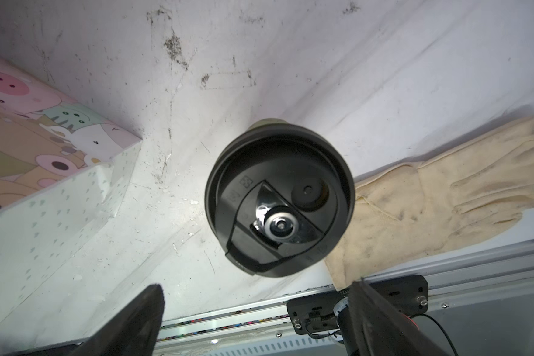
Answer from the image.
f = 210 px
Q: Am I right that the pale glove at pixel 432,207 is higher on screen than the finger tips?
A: Yes.
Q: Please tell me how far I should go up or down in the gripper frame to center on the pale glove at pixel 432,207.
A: Down: 4.7cm.
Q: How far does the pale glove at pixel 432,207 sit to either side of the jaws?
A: Right: 20.6cm.
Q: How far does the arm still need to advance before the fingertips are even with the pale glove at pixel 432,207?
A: 13.0cm.
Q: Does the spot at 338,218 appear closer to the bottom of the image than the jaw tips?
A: No.
